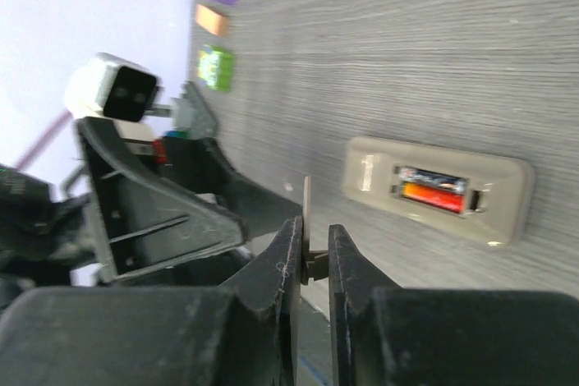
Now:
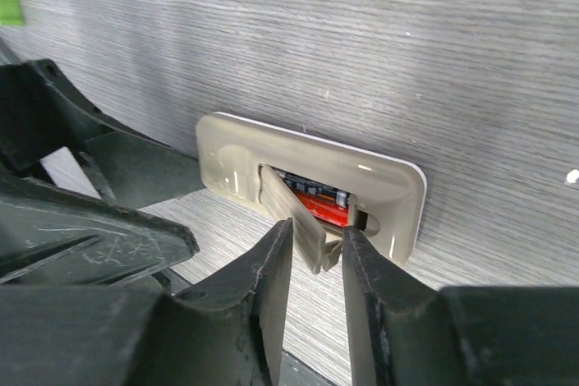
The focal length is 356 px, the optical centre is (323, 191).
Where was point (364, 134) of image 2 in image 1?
[473, 142]
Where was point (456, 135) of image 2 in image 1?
[546, 135]
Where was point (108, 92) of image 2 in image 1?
[275, 131]
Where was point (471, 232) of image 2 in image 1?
[560, 214]
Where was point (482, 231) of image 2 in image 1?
[570, 213]
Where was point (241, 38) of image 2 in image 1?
[386, 83]
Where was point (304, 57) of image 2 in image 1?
[432, 92]
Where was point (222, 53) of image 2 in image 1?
[370, 95]
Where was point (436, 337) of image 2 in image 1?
on the gripper
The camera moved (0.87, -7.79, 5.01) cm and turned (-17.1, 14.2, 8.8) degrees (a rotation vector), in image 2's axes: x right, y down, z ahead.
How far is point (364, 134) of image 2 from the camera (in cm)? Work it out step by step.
Match in image 1: (473, 142)
Lens distortion: small
Without the rotation = (473, 142) rotated by (17.1, -14.2, -8.8) degrees = (369, 16)
Disparity in y = 16 - 134 = -118 px
Pixels from centre = 16 - 191 = -175 px
Depth = (focal length × move down - pixels from centre × move ahead) / disparity = (356 × (-7.79) - (-175) × 5.01) / (-118) = (-2773.24 - (-876.75)) / (-118) = -1896.49 / (-118) = 16.1 cm
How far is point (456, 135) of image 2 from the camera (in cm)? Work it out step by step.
Match in image 1: (546, 135)
Lens distortion: small
Without the rotation = (546, 135) rotated by (17.1, -14.2, -8.8) degrees = (435, 3)
Disparity in y = 3 - 135 = -132 px
Pixels from centre = 3 - 191 = -188 px
Depth = (focal length × move down - pixels from centre × move ahead) / disparity = (356 × (-7.79) - (-188) × 5.01) / (-132) = (-2773.24 - (-941.88)) / (-132) = -1831.36 / (-132) = 13.9 cm
